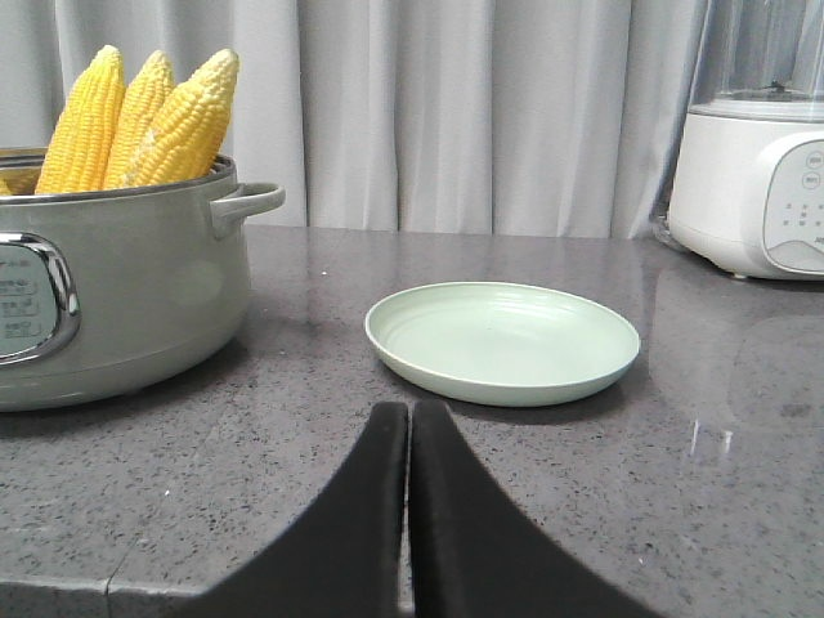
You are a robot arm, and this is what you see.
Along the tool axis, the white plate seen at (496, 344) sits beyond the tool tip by 13.2 inches.
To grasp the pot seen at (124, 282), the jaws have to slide left.
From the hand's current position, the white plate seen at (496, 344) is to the right.
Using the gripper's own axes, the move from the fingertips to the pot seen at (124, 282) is 6.3 inches left, 2.2 inches down and 9.5 inches forward.
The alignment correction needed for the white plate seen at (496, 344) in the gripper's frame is 2.6 inches right and 5.6 inches down.
